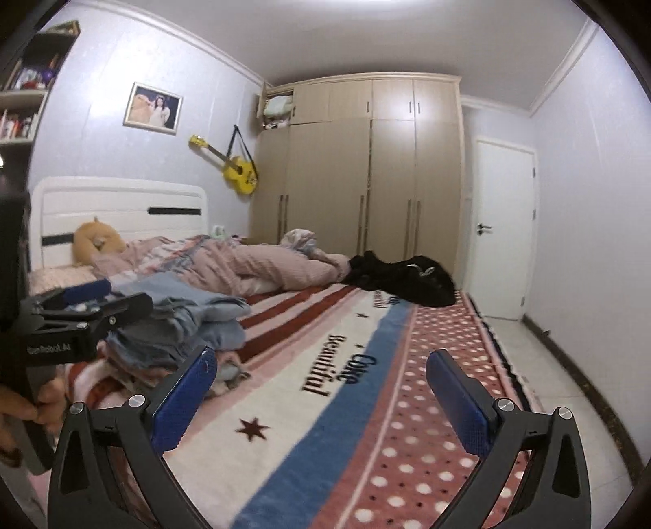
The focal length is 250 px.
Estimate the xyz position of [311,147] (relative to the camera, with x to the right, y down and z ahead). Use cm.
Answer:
(-7.2, -128.7, 224.9)

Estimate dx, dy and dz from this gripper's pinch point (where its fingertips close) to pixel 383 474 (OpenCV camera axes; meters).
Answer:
(0.083, 0.223, 0.117)

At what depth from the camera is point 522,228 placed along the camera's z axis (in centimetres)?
208.2

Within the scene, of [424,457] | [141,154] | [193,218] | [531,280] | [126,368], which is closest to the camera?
[424,457]

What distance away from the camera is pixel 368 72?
203.2 centimetres

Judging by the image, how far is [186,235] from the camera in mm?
1745

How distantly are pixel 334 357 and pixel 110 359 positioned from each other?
1.685 feet

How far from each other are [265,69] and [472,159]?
2.522 meters

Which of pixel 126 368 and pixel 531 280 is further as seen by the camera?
pixel 531 280

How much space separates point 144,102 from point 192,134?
22.91 inches

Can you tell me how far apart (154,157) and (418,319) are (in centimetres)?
200.2

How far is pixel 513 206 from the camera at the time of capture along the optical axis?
2.090 m

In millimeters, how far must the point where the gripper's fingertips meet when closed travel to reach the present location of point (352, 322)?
710

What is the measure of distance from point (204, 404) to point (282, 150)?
8.382 feet

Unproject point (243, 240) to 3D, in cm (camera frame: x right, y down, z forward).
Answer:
(-74.2, -35.8, 237.2)

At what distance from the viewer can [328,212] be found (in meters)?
2.295

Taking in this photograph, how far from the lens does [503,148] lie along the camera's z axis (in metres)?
1.995

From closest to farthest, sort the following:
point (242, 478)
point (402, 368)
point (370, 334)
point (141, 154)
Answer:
point (242, 478) < point (402, 368) < point (370, 334) < point (141, 154)

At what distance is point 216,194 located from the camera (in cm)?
214.8

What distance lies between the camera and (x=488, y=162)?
2.115 metres

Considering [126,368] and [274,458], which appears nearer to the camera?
[274,458]

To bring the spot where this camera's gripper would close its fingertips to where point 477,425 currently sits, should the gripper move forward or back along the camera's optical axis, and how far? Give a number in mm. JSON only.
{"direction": "back", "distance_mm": 66}

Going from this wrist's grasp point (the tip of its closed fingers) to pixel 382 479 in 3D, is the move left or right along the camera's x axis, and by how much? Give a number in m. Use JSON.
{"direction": "right", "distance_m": 0.080}

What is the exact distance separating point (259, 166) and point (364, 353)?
8.152 feet

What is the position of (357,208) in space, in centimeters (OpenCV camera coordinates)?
(34.4, -62.1, 218.3)

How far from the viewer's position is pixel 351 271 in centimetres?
138.6

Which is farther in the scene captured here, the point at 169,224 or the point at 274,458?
the point at 169,224
